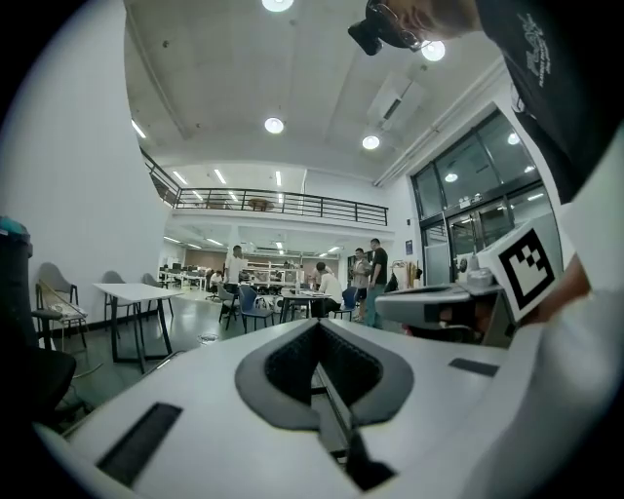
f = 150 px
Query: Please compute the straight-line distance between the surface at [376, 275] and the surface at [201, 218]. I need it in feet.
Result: 16.4 feet.
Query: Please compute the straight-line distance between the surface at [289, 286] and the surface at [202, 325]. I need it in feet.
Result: 8.8 feet.
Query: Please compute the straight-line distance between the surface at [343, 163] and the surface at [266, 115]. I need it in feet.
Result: 10.4 feet.
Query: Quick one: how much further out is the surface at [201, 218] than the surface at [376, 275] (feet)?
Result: 3.7 feet.
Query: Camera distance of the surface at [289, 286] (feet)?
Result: 14.6 feet.
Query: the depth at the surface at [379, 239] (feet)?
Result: 15.7 feet.
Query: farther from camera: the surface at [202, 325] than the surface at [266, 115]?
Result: Nope.
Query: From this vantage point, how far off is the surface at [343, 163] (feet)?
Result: 16.6 feet.
